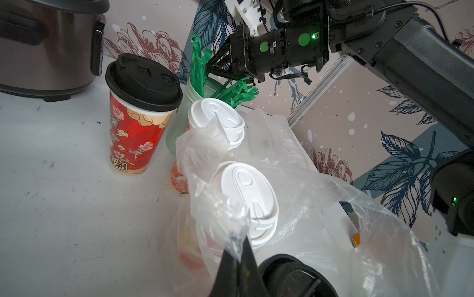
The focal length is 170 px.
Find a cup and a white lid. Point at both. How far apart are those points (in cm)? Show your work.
Cup: at (145, 90), depth ≈ 18.8 cm
White lid: at (206, 108), depth ≈ 22.8 cm
Difference in the image plane ≈ 6.2 cm
Depth difference = 22.8 − 18.8 = 4.0 cm
Total distance = √(difference in the image plane² + depth difference²) = √(6.2² + 4.0²) = 7.4 cm
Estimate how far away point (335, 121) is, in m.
0.770
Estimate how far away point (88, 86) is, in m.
0.339
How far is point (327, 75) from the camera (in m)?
0.812
